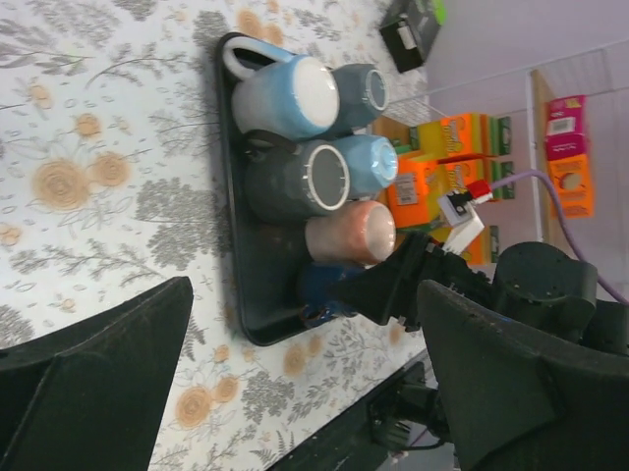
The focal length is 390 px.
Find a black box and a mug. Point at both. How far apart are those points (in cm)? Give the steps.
Black box: at (411, 24), depth ≈ 66.6 cm
Mug: at (287, 98), depth ≈ 37.9 cm
Difference in the image plane ≈ 31.1 cm
Depth difference = 66.6 - 37.9 = 28.7 cm
Distance = √(difference in the image plane² + depth difference²) = √(31.1² + 28.7²) = 42.3 cm
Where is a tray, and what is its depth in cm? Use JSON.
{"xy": [269, 252], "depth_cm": 46.4}
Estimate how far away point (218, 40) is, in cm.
39.6
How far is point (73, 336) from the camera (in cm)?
8.7
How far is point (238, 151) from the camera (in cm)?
42.6
